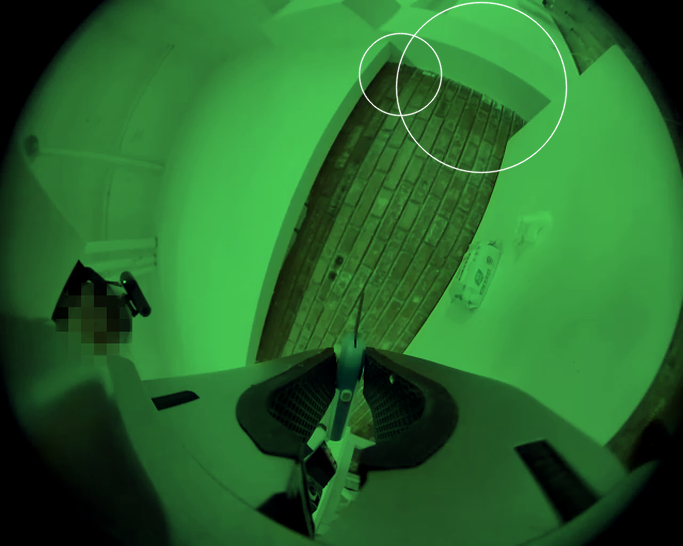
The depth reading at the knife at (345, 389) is 3.9 in.
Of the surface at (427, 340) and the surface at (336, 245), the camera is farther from the surface at (336, 245).
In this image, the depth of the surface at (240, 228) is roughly 23.8 in.
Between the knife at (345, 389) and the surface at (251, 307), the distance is 27.5 in.
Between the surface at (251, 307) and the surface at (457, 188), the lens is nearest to the surface at (457, 188).
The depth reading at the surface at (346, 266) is 25.8 in.
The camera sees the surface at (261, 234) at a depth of 22.8 in.
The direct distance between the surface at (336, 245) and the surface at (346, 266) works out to 3.6 in.
